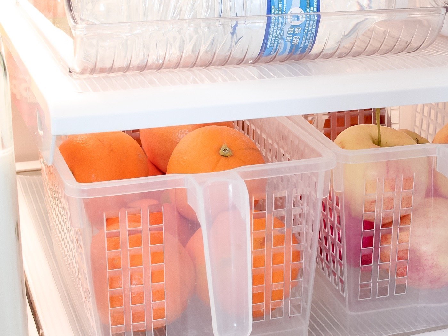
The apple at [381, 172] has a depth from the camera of 73.4 cm.
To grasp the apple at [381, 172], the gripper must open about 7.8 cm.
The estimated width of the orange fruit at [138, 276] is 8.9 cm.
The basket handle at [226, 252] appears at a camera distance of 67.1 cm.
